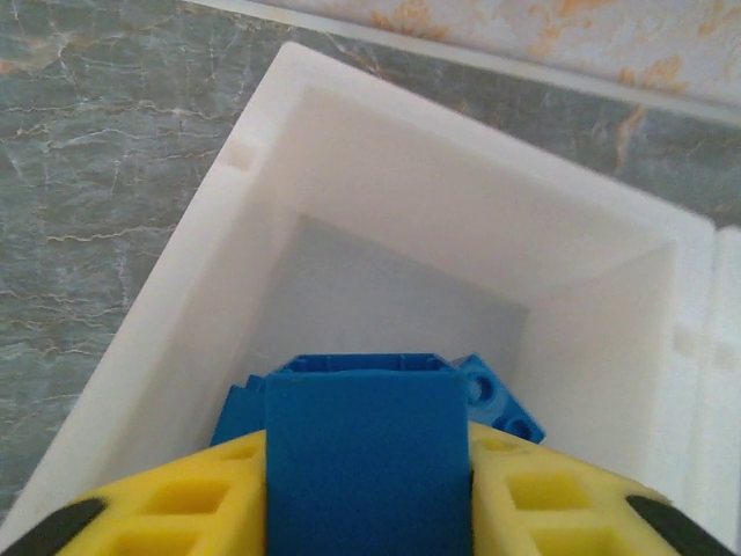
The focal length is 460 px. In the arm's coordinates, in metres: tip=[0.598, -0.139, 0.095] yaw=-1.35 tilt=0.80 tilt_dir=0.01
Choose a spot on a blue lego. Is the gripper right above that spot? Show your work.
Blue lego: pixel (368, 424)
Where the gripper would land: (370, 447)
Gap right in the image ≈ -0.005 m
Gap up in the image ≈ 0.004 m
Image right, in the arm's axes = (cos(yaw), sin(yaw)) = (cos(-1.35), sin(-1.35)) = (0.219, -0.976)
Image up, in the arm's axes = (-sin(yaw), cos(yaw)) = (0.976, 0.219)
Move = gap right × image right + gap up × image up = -0.005 × (0.219, -0.976) + 0.004 × (0.976, 0.219) = (0.003, 0.006) m
Goal = tip + move = (0.598, -0.139) + (0.003, 0.006) = (0.601, -0.133) m
Distance to move = √(0.003² + 0.006²) = 0.007 m
Lined up (within 0.02 m)? 0.007 < 0.02, so yes
